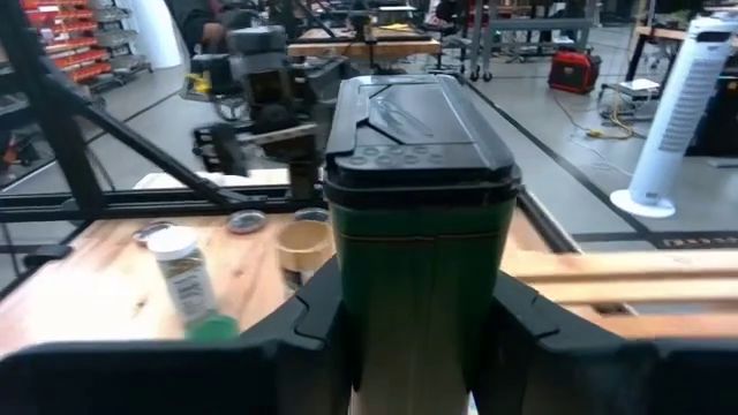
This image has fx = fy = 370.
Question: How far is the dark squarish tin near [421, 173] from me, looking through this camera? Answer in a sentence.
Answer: The range from the camera to the dark squarish tin near [421, 173] is 2.2 in.

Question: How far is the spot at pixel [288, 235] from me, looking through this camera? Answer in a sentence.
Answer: The range from the camera to the spot at pixel [288, 235] is 15.6 in.

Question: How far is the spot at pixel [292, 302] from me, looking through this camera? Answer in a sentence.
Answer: The range from the camera to the spot at pixel [292, 302] is 2.9 in.

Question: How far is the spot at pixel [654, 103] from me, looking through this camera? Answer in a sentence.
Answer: The range from the camera to the spot at pixel [654, 103] is 131.7 in.

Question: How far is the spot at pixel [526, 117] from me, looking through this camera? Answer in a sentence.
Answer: The range from the camera to the spot at pixel [526, 117] is 132.0 in.

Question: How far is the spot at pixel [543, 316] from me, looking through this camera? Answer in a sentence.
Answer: The range from the camera to the spot at pixel [543, 316] is 2.6 in.

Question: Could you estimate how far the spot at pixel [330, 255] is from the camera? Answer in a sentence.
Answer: From the viewpoint of this photo, the spot at pixel [330, 255] is 15.0 in away.

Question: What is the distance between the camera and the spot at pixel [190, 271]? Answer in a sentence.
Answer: The spot at pixel [190, 271] lies at roughly 15.7 in from the camera.

